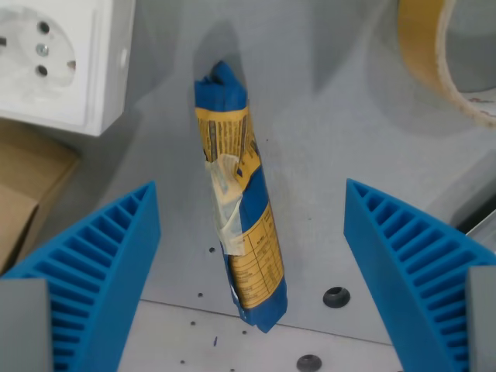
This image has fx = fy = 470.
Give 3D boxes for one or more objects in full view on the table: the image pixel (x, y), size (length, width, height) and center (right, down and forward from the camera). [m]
blue and yellow wrapper: [244, 218]; [0.147, 0.029, 0.037]; [-0.002, 0.010, 0.256] m

